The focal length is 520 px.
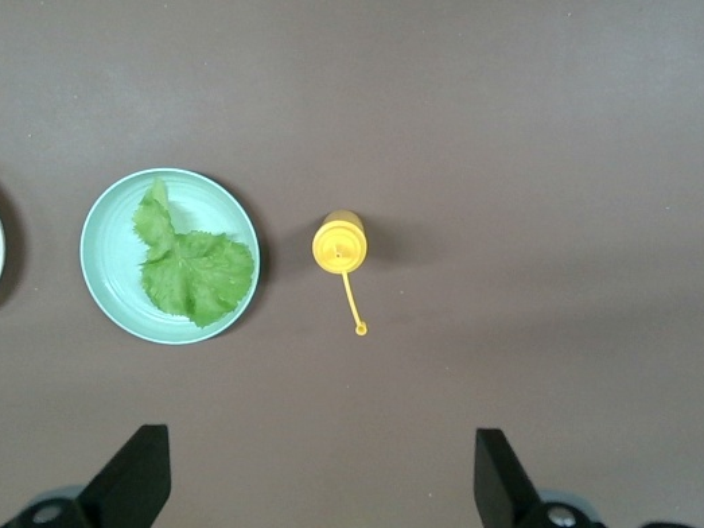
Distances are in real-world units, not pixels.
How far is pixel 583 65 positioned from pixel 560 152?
9.6 cm

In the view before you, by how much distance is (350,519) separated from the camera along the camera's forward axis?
0.672 metres

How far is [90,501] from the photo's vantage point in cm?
11.5

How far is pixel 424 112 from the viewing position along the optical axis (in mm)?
566

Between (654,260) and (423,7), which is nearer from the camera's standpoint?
(423,7)

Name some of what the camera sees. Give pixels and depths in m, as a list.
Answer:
- ruffled green lettuce leaf [197,268]: 0.589 m
- yellow squeeze bottle [339,243]: 0.447 m
- mint green plate [109,263]: 0.596 m

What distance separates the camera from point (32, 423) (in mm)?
649

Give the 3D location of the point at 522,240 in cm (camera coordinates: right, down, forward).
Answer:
(19.7, -2.7, 59.5)

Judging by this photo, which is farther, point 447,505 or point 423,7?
point 447,505

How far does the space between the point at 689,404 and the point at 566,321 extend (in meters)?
0.195

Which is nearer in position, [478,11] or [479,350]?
[478,11]

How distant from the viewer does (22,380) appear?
2.089ft

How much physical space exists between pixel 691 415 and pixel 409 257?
1.329 ft

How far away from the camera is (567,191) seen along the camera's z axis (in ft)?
1.913

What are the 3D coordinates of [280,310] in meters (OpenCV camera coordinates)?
(-0.083, 0.054, 0.615)

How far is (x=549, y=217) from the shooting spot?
58.9 cm

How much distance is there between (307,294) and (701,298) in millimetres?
467

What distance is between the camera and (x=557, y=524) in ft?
0.333
